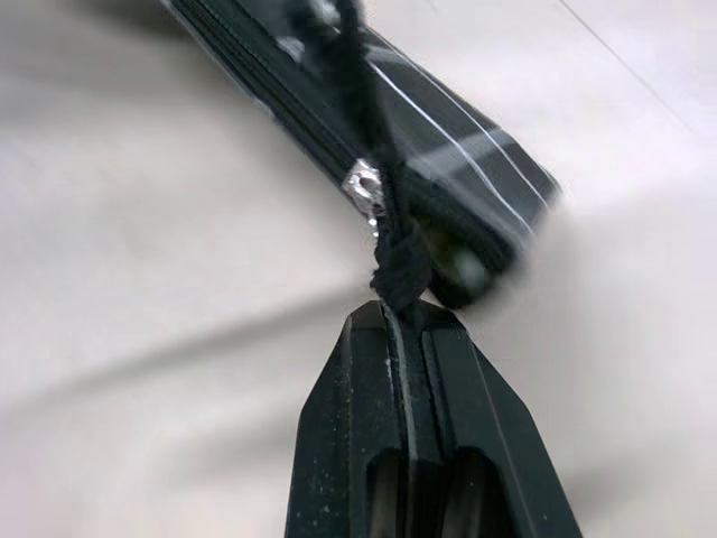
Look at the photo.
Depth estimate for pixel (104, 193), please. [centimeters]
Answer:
Maybe 17 cm.
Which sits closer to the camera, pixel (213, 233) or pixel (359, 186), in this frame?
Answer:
Pixel (359, 186) is nearer.
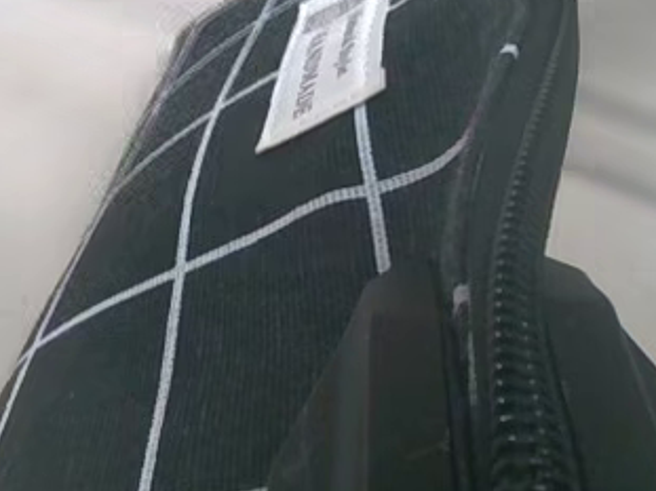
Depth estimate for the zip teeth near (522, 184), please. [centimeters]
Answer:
Maybe 8 cm.
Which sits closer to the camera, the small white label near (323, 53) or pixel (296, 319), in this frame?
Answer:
Pixel (296, 319) is nearer.
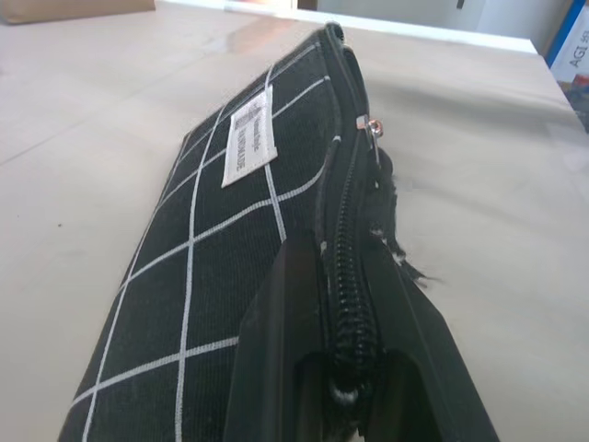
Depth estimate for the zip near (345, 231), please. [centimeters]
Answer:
Maybe 8 cm.
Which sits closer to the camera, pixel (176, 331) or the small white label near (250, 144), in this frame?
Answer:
Pixel (176, 331) is nearer.
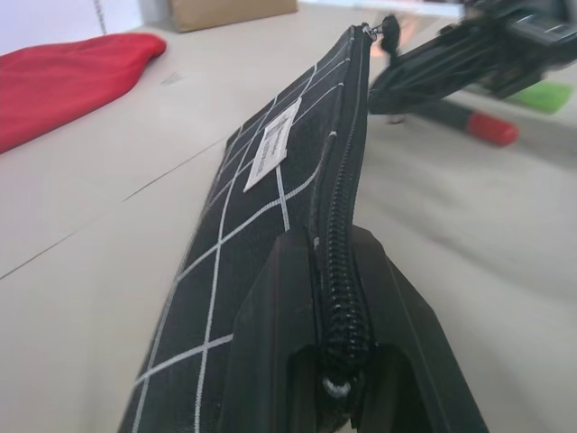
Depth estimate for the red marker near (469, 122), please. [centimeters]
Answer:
Maybe 27 cm.
